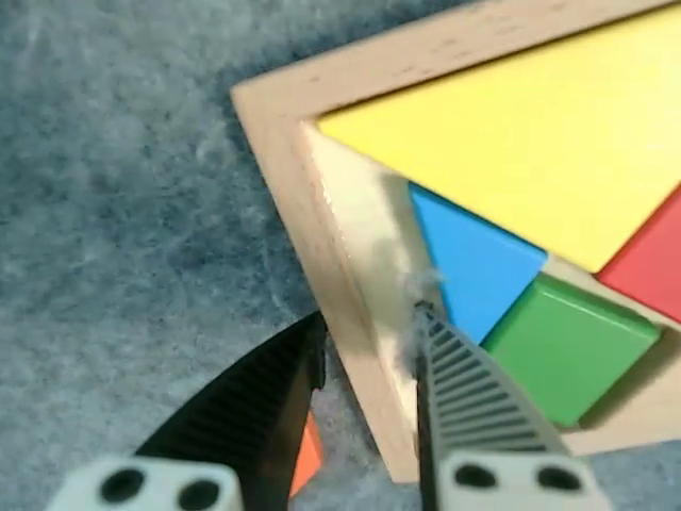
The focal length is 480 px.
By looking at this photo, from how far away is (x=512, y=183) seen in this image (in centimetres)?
9.7

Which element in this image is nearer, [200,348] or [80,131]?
[80,131]

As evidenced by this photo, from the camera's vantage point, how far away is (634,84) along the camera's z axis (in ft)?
0.28

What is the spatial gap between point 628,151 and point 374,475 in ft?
0.40

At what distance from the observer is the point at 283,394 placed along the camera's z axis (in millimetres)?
99

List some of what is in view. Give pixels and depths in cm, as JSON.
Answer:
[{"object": "small blue triangle", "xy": [472, 260], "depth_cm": 10.7}, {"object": "square wooden tray", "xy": [278, 121], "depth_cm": 9.6}]

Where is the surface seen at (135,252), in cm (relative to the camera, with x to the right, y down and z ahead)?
(-5.1, -0.1, 12.1)

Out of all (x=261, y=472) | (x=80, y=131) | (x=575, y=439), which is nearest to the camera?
(x=261, y=472)

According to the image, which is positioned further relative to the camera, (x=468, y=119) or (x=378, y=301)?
(x=378, y=301)

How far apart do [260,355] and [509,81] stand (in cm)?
7.5

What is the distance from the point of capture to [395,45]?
3.40 inches

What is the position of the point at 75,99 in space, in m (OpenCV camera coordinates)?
(-0.057, -0.033, 0.103)

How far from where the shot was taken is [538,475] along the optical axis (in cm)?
7.3

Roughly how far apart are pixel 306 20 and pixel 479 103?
3.7cm

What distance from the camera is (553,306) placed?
0.11 m

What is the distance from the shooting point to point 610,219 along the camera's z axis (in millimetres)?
99

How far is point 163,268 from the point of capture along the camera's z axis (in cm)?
12.3

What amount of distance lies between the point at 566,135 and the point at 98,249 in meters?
0.11
